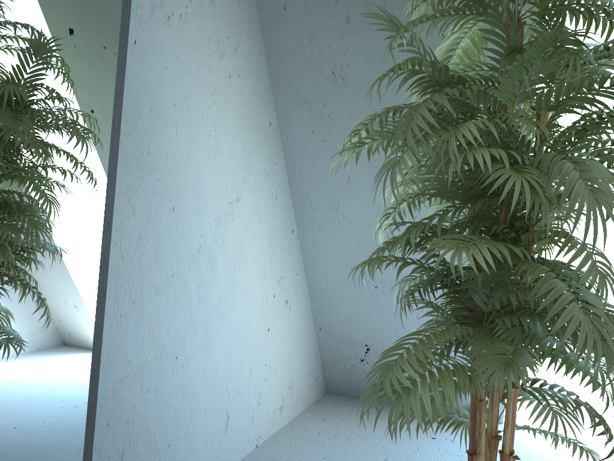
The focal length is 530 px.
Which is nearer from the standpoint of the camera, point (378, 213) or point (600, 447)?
point (378, 213)

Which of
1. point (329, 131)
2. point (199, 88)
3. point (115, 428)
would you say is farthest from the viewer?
point (329, 131)

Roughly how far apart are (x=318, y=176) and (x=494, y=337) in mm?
1470

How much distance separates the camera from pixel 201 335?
2.00 metres

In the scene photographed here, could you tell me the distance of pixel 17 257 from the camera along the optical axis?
1.23 meters

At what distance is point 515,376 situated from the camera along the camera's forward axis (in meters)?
1.11

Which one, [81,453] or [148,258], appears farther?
[148,258]

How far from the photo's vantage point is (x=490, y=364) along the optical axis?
45.0 inches

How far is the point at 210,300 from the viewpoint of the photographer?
2047 millimetres

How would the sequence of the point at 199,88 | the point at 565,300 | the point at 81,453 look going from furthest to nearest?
the point at 199,88
the point at 81,453
the point at 565,300

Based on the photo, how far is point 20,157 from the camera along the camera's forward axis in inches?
48.1

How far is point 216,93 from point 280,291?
3.65 feet

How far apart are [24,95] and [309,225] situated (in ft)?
5.75

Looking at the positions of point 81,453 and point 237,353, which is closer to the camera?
point 81,453

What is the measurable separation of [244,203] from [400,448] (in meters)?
1.48

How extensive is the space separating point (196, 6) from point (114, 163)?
0.68 meters

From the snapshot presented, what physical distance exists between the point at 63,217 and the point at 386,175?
32.3 inches

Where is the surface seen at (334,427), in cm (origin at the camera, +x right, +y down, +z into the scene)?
(15, 108, 292)

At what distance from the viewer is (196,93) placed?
186cm

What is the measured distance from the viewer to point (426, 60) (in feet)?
5.34

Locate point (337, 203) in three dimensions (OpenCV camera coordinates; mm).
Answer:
(156, -134, 2680)

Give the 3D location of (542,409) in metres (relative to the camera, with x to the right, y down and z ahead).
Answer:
(0.80, 0.61, 1.80)

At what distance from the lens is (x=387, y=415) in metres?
3.20
